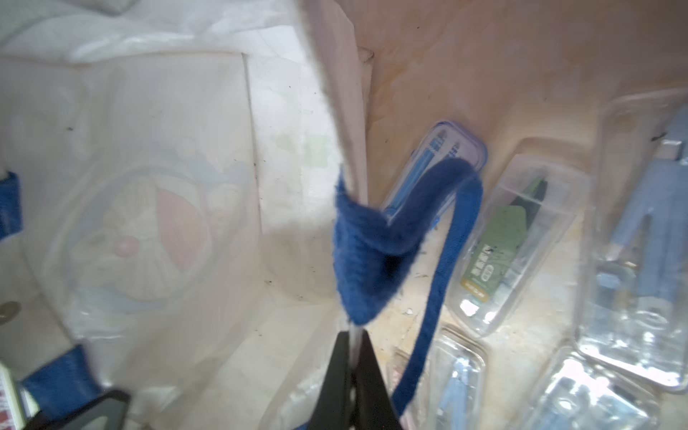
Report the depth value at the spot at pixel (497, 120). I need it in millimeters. 175 millimeters
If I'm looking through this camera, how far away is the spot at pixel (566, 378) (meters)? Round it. 0.16 meters
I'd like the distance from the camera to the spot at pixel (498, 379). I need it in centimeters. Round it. 20 centimeters
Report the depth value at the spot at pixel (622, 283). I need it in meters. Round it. 0.14 meters
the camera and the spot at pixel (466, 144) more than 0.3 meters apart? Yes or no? No
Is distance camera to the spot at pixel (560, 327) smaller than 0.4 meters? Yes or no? Yes
